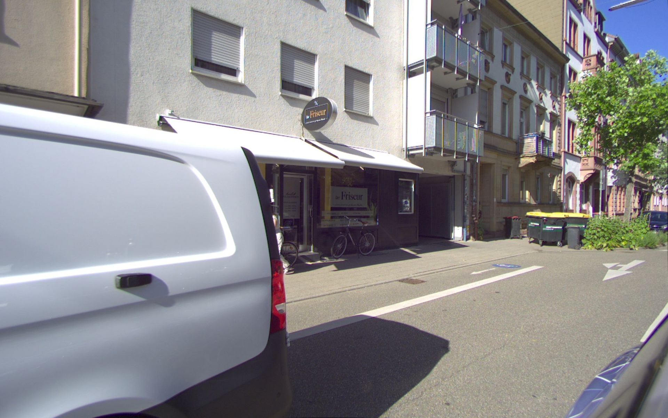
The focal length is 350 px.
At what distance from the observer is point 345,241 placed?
1025 centimetres

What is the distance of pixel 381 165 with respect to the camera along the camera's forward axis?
916 cm

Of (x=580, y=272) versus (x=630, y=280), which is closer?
(x=630, y=280)

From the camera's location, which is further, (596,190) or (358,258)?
(596,190)

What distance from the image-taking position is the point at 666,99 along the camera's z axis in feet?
42.8

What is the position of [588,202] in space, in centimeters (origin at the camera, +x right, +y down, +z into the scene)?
(2066, -22, 2751)

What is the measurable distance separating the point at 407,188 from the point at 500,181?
7121 millimetres

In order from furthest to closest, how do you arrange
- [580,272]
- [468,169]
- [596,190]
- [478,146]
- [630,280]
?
[596,190], [468,169], [478,146], [580,272], [630,280]

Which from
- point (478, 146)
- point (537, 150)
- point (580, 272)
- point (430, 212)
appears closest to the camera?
point (580, 272)

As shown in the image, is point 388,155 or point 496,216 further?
point 496,216

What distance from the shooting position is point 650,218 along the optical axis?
15.1 metres

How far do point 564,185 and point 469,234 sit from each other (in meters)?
12.6

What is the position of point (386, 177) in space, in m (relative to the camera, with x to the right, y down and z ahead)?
(1.87, -0.86, 11.41)

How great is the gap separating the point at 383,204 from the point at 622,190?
115ft

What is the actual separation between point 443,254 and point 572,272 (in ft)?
11.5

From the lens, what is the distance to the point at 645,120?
1398cm

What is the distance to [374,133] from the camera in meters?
11.1

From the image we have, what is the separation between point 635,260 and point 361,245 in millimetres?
8051

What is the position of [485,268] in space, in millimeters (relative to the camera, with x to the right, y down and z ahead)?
(4109, 1588, 9074)

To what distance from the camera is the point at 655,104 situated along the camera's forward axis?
13.1 m

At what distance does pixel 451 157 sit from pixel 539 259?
4900 mm

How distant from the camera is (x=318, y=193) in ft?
32.2

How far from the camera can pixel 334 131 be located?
10067 mm
